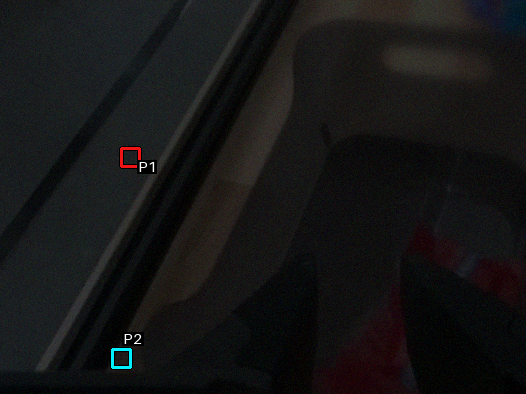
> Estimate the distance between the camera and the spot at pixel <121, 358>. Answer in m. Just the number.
0.268
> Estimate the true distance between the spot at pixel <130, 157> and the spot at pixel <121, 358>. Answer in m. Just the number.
1.451
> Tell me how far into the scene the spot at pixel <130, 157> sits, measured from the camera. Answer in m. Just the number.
1.656
